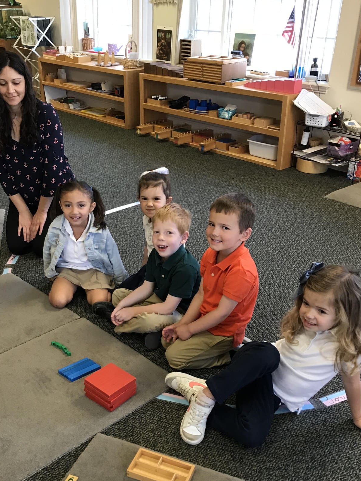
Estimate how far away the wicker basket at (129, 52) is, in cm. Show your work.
Opposite edges: (131, 39), (131, 68)
True span ≈ 31.4 cm
Span in the image = 68 − 39 = 29 px
Focal length ≈ 470 px
Distance = focal length × true span / span in the image = 470 × 31.4 / 29 = 508.9 cm
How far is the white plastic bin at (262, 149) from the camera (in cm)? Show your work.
Opposite edges: (247, 140), (278, 140)
True span ≈ 26.9 cm
Span in the image = 278 − 247 = 31 px
Distance = focal length × true span / span in the image = 470 × 26.9 / 31 = 407.8 cm
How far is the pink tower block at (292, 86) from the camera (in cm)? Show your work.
Opposite edges: (283, 86), (302, 86)
True span ≈ 14.4 cm
Span in the image = 302 − 283 = 19 px
Distance = focal length × true span / span in the image = 470 × 14.4 / 19 = 356.2 cm
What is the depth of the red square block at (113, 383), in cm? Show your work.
Opposite edges: (84, 383), (135, 378)
True span ≈ 17.4 cm
Span in the image = √((135 − 84)² + (383 − 378)²) = 51 px
Distance = focal length × true span / span in the image = 470 × 17.4 / 51 = 160.4 cm
